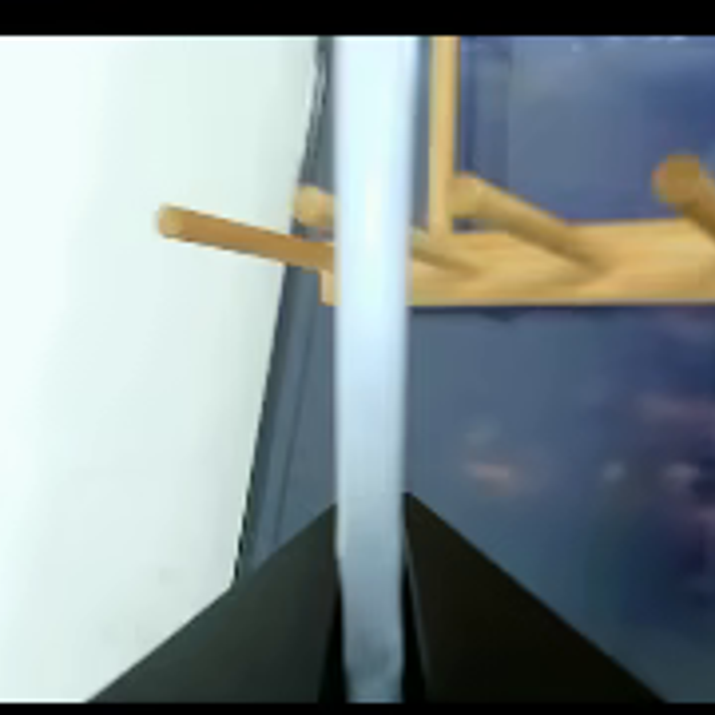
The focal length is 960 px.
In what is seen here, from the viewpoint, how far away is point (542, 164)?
11.13 inches

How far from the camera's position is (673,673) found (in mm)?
253

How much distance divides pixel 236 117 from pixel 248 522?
150 mm

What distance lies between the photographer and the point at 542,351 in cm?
27.8

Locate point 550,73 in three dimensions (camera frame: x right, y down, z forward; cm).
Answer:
(5.7, -8.4, 28.5)

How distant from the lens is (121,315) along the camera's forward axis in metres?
0.33

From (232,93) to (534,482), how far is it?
18.4cm

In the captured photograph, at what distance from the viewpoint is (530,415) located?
279 millimetres

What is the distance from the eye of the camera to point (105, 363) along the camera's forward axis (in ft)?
1.08

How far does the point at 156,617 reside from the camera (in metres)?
0.36

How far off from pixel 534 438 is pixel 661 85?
105 millimetres

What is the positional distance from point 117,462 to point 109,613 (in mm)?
58

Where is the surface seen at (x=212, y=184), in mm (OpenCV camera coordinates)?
(-54, -64, 354)

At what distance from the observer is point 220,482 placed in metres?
0.34

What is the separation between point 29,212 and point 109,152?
0.121 ft

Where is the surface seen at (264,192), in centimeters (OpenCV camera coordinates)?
(-3.4, -6.0, 35.1)

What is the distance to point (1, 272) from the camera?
11.58 inches
